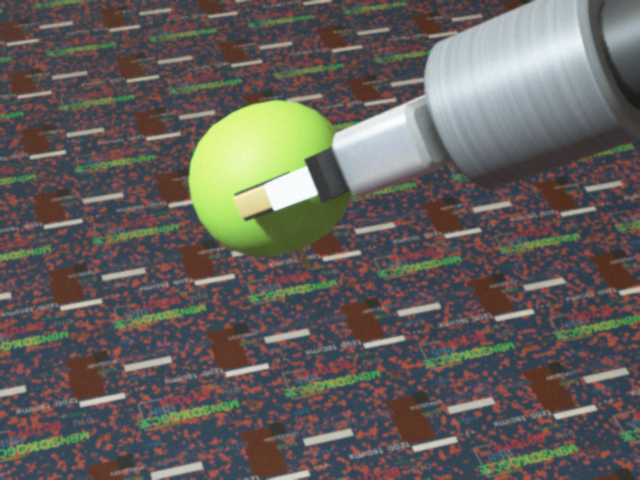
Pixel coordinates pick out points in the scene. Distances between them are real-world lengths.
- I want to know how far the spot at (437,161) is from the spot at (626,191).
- Estimated: 1.89 m.
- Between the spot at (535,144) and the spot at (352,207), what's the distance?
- 1.78 m
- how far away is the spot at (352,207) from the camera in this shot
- I'd say 2.26 m.
